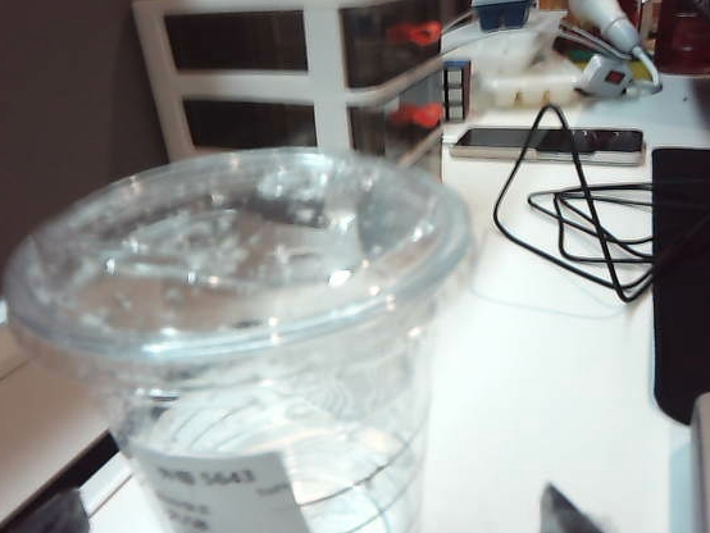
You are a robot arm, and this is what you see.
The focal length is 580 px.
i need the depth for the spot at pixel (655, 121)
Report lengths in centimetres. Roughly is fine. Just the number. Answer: 59
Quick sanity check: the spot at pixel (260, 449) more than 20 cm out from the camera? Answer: No
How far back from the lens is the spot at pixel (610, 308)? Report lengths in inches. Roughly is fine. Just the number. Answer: 12
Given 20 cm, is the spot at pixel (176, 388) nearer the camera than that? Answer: Yes
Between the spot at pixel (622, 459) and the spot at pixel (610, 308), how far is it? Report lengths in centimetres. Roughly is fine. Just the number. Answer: 11
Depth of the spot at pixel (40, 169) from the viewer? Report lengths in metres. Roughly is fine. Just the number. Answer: 0.33
